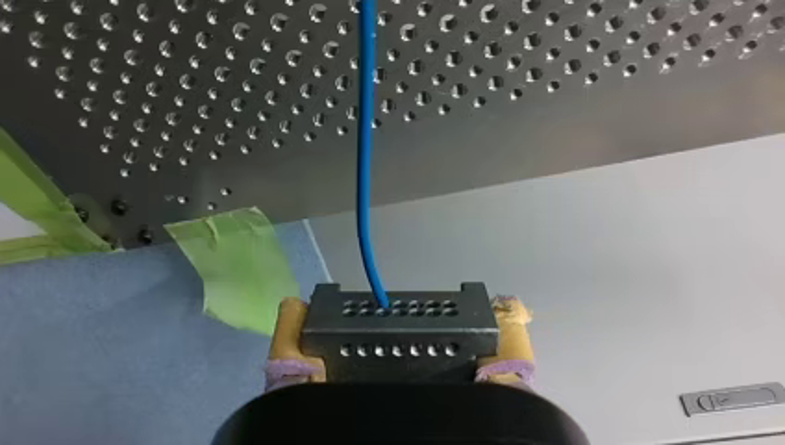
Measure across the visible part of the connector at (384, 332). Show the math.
Physical size ~ 4.0 cm
Edge pixels: (300, 333), (496, 331)
Size in the image = sqrt((496 - 300)**2 + (333 - 331)**2) = 196 px
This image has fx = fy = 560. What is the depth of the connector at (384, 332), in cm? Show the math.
Distance from the camera = focal length * physical size / size in the image = 560 * 4.0 / 196 = 11.4 cm
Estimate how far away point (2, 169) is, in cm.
34.4
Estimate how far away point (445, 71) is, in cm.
29.7
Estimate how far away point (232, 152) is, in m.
0.337
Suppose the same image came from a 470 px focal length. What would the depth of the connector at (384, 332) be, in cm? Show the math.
Distance from the camera = focal length * physical size / size in the image = 470 * 4.0 / 196 = 9.6 cm
